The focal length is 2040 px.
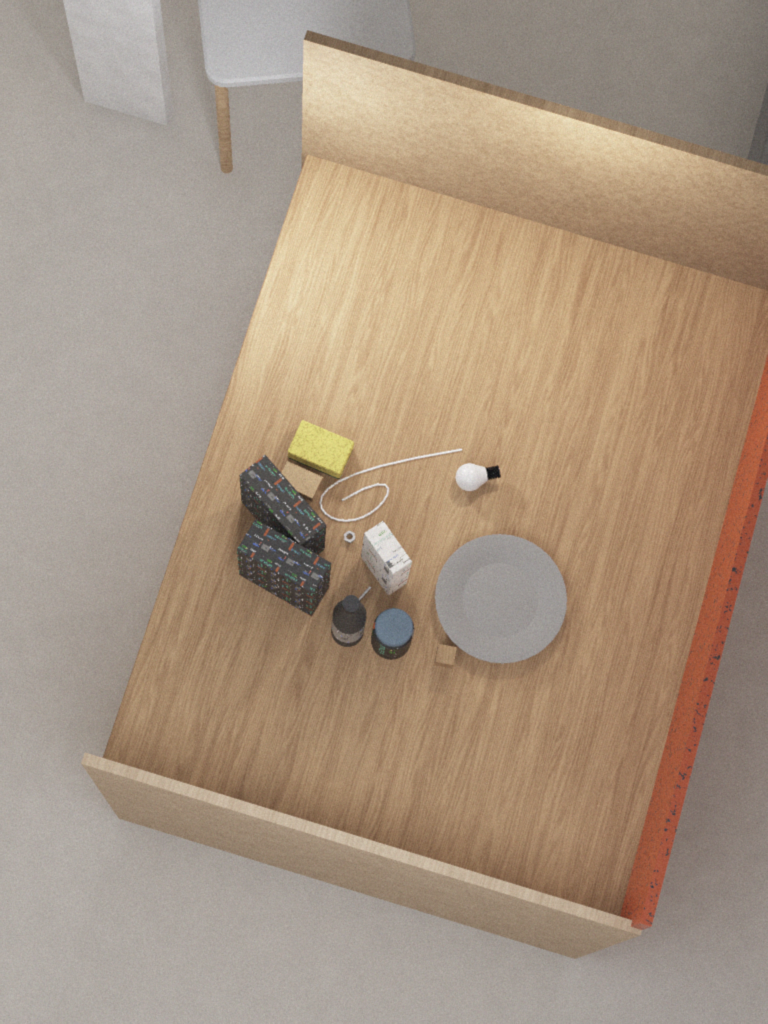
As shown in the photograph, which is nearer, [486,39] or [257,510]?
[257,510]

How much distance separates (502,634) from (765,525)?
3.280 ft

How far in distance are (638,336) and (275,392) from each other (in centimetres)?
70.2

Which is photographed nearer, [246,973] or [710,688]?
[710,688]

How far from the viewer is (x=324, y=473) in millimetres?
3798

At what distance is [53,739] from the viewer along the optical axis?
4294 millimetres

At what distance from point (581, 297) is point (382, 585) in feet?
2.265

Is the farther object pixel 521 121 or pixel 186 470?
pixel 186 470

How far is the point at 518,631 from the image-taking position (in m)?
3.734

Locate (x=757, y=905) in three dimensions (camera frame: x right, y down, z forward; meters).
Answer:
(0.782, 0.824, 4.271)

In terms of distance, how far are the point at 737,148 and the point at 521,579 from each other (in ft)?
4.845

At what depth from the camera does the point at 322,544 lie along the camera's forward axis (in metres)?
3.708

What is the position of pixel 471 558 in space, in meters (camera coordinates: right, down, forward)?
(0.161, 0.086, 3.758)

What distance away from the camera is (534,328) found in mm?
3894

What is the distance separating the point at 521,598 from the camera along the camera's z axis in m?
3.751

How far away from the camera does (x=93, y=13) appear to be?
13.931 feet

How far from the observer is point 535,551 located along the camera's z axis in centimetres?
376.1
